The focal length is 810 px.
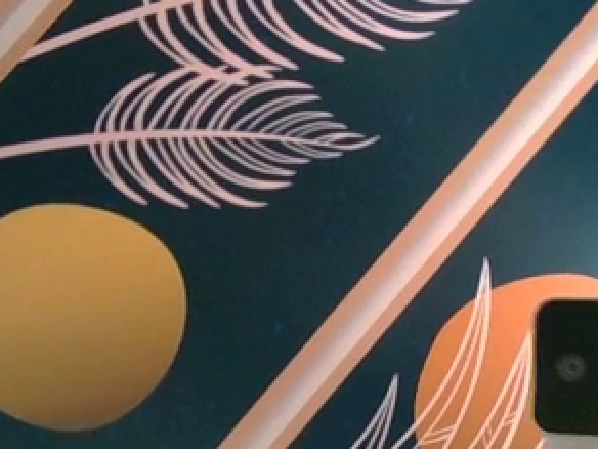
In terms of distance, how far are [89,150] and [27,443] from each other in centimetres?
23.3

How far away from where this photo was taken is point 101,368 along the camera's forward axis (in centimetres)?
64.4

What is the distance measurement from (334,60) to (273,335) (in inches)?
8.77

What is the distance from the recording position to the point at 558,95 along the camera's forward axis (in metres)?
0.66

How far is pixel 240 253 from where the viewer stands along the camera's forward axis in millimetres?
652

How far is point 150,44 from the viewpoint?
66.5cm

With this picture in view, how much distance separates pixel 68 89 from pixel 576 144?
0.40 metres

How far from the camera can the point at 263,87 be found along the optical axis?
2.172 ft

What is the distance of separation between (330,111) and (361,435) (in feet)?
0.85

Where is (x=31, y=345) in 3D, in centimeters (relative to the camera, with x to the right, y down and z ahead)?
(-20.7, 9.5, 64.6)

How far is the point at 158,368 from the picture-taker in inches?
25.36

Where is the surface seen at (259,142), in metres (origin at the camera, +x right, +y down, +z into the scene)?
(-0.030, -0.063, 0.658)

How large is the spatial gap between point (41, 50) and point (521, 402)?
1.536 feet

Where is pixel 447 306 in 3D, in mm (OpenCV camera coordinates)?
(120, 66, 646)

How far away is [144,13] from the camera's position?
0.67 m

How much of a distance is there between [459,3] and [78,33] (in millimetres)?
299

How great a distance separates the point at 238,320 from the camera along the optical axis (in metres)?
0.65

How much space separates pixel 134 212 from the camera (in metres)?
0.66
